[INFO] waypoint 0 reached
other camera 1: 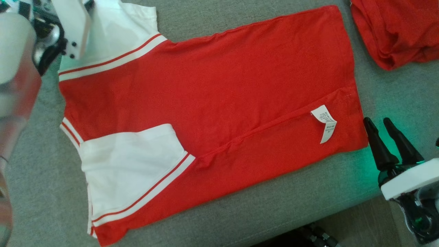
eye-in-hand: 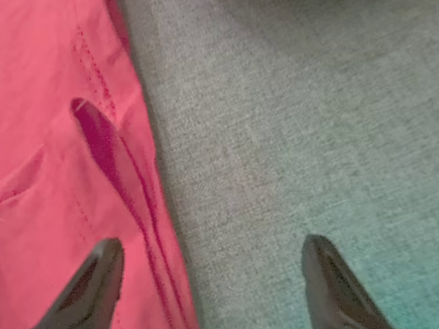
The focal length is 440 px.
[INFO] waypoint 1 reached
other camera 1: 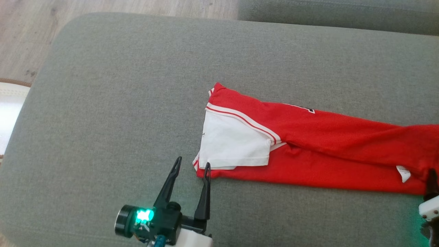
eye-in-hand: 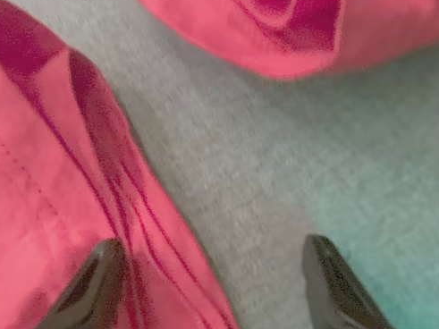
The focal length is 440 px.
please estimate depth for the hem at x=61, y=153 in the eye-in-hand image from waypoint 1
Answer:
Approximately 0.112 m
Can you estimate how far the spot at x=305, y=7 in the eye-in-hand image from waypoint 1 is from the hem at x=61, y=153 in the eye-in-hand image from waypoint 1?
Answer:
Approximately 0.067 m
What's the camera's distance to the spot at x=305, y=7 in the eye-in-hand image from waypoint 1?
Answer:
Approximately 0.096 m
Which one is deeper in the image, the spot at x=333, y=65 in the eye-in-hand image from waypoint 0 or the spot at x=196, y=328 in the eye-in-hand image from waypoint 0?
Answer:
The spot at x=333, y=65 in the eye-in-hand image from waypoint 0
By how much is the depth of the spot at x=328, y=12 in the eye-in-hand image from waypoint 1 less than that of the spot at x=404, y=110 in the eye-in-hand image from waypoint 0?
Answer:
0.026 m
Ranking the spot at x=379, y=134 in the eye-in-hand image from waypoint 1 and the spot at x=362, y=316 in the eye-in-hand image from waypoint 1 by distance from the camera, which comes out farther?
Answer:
The spot at x=379, y=134 in the eye-in-hand image from waypoint 1
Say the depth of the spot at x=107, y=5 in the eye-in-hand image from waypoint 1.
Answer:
Approximately 0.167 m
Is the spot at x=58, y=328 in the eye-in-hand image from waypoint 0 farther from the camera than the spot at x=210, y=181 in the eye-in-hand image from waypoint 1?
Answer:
No
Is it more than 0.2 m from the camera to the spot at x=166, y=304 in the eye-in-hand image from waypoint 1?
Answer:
No
